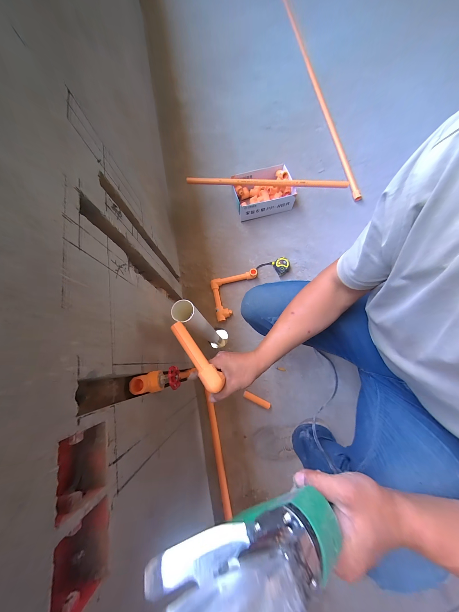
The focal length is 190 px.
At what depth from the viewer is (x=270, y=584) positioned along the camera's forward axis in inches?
4.28

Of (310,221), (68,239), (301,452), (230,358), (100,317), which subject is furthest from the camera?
(310,221)

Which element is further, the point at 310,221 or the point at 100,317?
the point at 310,221

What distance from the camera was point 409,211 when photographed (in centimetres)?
21.8

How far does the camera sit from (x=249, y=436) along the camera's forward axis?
74.2 cm

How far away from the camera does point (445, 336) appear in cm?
22.3

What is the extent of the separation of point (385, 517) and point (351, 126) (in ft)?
5.423

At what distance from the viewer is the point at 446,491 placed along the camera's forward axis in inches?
10.76

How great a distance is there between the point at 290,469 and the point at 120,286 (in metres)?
0.800

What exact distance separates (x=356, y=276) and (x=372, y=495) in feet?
0.936

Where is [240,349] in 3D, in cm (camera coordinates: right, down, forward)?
(4.8, 18.8, 83.2)

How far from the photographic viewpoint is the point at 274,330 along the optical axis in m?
0.424

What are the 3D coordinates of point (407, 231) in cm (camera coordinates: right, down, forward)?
(21.0, -8.7, 22.8)

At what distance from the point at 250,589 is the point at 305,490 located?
121 millimetres

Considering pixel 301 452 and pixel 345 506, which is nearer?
pixel 345 506

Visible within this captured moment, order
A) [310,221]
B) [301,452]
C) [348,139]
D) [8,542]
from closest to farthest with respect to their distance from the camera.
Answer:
[8,542] → [301,452] → [310,221] → [348,139]

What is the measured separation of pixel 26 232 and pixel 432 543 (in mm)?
553

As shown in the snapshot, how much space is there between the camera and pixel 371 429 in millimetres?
370

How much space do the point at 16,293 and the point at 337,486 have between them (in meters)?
0.400

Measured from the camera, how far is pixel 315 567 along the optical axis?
0.138 m

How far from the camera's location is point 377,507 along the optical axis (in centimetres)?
20.8

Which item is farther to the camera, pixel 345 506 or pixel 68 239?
pixel 68 239

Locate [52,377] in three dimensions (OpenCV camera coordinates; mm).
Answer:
(-196, 79, 214)
